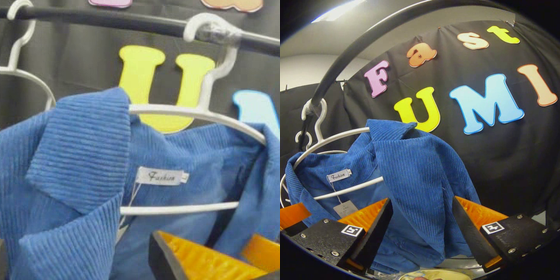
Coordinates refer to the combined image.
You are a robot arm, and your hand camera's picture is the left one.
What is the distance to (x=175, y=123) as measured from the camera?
2.950 ft

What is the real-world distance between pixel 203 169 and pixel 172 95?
2.258 ft

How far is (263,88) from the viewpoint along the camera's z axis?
85.3 centimetres

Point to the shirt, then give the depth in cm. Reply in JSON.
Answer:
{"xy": [69, 199], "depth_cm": 14.9}

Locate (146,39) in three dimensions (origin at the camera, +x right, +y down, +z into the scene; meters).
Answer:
(0.039, -0.414, 0.942)

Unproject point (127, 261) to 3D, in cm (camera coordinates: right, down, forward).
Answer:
(-0.5, 15.5, 28.1)

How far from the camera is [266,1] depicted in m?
0.850

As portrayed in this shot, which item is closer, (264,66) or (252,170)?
(252,170)

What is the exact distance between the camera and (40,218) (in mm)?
151

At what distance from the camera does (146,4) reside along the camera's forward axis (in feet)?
3.084

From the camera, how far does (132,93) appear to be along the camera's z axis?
3.086 ft

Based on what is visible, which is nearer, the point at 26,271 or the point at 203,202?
the point at 26,271

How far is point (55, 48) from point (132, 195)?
88.1cm

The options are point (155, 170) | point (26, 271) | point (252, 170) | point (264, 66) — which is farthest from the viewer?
point (264, 66)

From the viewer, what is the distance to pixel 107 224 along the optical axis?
0.537 ft

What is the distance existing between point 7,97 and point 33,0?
470 millimetres

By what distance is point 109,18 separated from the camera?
0.261 metres

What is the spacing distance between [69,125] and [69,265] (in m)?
0.097
